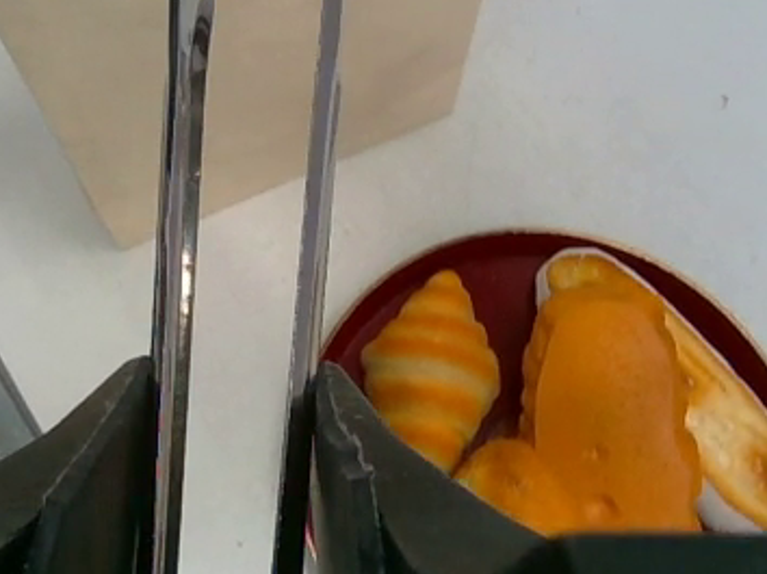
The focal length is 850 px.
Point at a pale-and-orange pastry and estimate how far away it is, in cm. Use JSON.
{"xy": [430, 362], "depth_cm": 50.2}
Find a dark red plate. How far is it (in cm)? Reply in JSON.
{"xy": [497, 265], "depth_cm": 56.8}
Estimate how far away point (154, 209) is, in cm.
57.5
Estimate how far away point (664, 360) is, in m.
0.46
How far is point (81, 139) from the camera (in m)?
0.46
